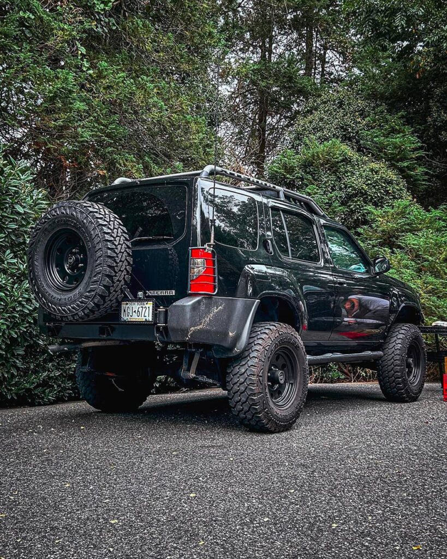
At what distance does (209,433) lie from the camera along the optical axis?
4348 millimetres

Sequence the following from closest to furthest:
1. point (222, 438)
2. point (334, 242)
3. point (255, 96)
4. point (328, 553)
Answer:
point (328, 553) → point (222, 438) → point (334, 242) → point (255, 96)

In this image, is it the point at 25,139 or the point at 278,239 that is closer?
the point at 278,239

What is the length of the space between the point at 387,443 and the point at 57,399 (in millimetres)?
4228

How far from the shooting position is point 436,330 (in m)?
6.89

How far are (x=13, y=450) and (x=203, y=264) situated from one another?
1.86 m

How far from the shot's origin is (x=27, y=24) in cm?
827

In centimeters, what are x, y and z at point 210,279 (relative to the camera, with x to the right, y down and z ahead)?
(-9, 0, 406)

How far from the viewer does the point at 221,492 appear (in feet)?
9.32

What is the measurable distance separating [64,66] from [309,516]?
8.47 metres

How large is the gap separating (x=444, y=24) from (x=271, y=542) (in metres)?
14.5

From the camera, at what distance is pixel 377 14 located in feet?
47.3

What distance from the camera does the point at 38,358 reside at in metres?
6.30

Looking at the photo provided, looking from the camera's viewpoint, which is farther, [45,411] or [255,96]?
[255,96]

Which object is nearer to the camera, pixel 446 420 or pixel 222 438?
pixel 222 438

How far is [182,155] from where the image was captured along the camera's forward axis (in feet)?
36.1

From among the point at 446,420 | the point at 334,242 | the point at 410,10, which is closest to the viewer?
the point at 446,420

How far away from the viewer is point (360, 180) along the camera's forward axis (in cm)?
1280

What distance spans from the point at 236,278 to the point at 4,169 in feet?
11.2

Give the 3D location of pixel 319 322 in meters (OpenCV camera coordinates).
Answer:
(0.91, 0.41, 5.25)

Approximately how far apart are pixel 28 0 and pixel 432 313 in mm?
7808

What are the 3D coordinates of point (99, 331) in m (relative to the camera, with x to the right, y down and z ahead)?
(-0.98, 0.41, 4.34)

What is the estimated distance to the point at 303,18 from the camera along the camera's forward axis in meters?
19.4
